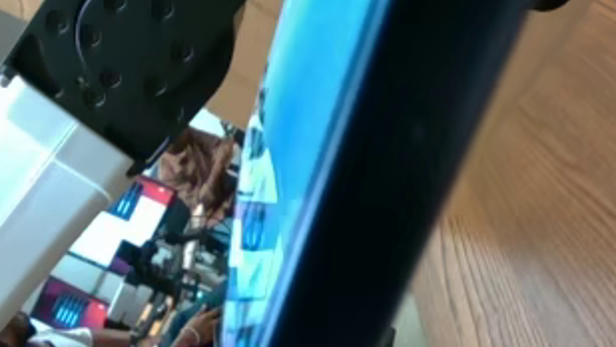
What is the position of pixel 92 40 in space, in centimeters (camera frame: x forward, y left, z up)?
(18.6, 6.3, 3.9)

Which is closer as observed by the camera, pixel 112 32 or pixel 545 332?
pixel 112 32

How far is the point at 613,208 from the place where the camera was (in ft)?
1.908

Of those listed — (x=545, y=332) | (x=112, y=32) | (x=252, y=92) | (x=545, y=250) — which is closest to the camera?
(x=112, y=32)

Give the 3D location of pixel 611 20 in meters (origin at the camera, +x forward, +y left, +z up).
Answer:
(0.715, -0.321, 0.162)

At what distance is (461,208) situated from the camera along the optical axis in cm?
82.2

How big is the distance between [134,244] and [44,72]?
105.30 inches

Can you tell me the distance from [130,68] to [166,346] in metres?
1.973

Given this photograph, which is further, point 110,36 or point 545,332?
point 545,332

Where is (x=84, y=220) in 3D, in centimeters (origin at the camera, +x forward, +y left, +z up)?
(22.0, 7.8, -1.6)

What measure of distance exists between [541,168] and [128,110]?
59.3cm

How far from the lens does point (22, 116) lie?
0.197 metres

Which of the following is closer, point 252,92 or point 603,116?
point 603,116

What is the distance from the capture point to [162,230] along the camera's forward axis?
2.862m

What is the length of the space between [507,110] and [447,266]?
0.211 meters

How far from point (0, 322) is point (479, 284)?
56.1 centimetres

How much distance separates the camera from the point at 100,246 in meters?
2.774

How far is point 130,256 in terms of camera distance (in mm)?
2562

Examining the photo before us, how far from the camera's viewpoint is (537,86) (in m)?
0.791

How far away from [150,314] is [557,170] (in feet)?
7.058

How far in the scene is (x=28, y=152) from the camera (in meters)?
0.202

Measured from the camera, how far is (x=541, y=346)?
1.906ft

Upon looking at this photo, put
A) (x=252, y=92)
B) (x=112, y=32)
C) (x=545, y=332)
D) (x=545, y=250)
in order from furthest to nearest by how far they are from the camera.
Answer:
(x=252, y=92)
(x=545, y=250)
(x=545, y=332)
(x=112, y=32)
